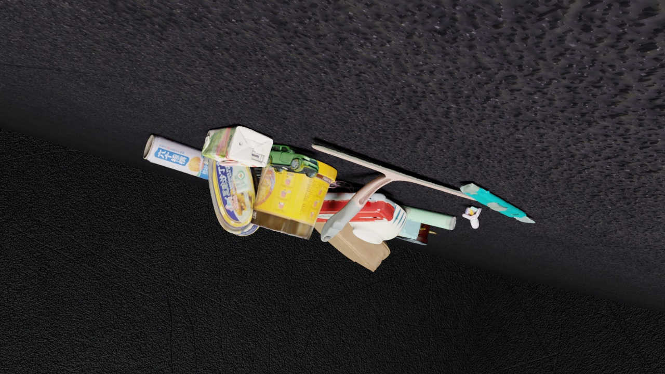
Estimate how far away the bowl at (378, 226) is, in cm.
90.2
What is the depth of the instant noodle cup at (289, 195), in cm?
72.5
